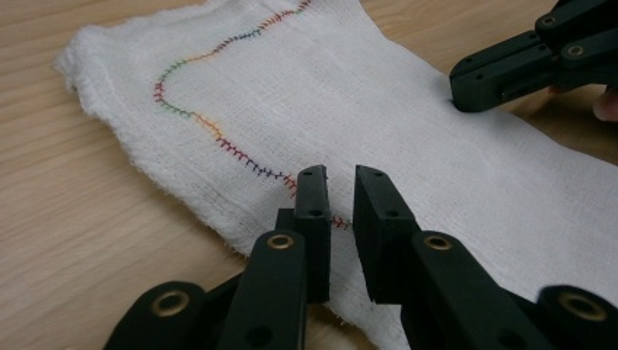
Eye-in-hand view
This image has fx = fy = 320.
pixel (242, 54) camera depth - 14 cm
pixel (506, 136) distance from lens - 17 cm
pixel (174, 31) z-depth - 13 cm
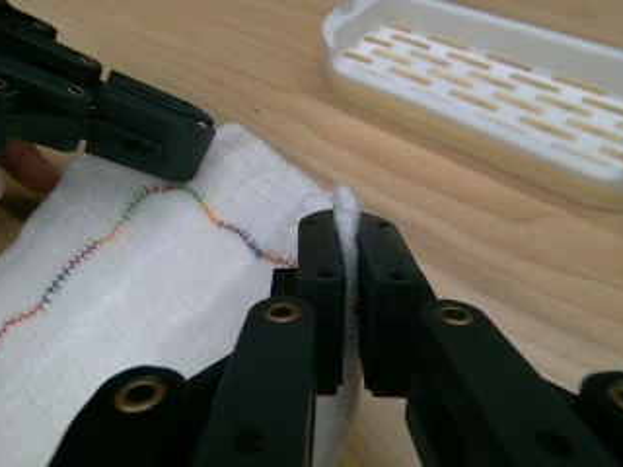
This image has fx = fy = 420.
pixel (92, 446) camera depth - 5 cm
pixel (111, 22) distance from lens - 28 cm
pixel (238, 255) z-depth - 14 cm
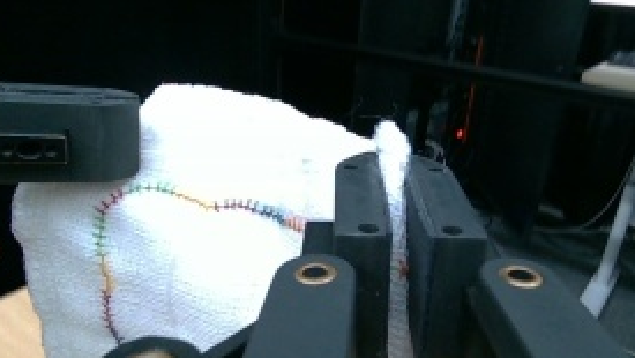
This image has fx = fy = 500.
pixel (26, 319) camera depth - 50 cm
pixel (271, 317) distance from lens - 6 cm
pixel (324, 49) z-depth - 139 cm
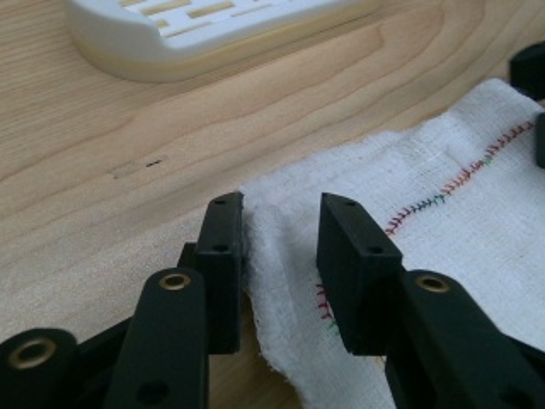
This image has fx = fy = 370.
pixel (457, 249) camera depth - 11 cm
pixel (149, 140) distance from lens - 13 cm
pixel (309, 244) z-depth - 10 cm
